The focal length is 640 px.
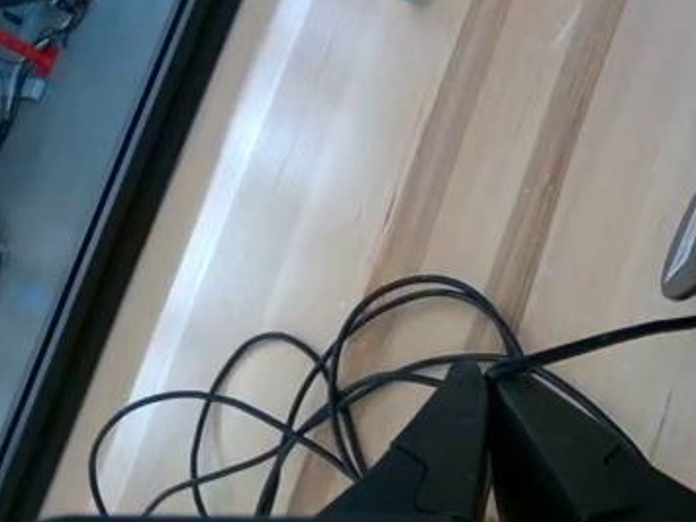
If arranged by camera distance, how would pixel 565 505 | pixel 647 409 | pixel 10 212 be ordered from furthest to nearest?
1. pixel 10 212
2. pixel 647 409
3. pixel 565 505

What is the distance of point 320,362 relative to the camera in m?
0.212

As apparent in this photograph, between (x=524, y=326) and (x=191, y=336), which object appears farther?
(x=191, y=336)

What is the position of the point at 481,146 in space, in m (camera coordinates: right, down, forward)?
(0.043, -0.036, 0.201)

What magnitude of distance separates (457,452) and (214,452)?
0.593ft

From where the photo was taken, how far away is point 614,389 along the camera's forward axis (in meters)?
0.150

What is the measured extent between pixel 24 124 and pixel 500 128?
2858 mm

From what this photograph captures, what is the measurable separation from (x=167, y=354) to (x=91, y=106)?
231.8cm

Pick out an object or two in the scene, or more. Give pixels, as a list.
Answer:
- cords (277, 397)

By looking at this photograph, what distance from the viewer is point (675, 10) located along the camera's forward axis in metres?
0.172

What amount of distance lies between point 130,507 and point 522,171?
19.6 cm

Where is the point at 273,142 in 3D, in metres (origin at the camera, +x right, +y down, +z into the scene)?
(-0.030, -0.049, 0.270)

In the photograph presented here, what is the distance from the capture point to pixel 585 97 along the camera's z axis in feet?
0.599

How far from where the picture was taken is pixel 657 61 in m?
0.171

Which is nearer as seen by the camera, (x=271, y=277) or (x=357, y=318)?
(x=357, y=318)

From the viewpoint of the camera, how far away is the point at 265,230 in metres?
0.255

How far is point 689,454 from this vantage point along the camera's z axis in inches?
5.31

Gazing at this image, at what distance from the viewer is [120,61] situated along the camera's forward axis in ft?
7.649
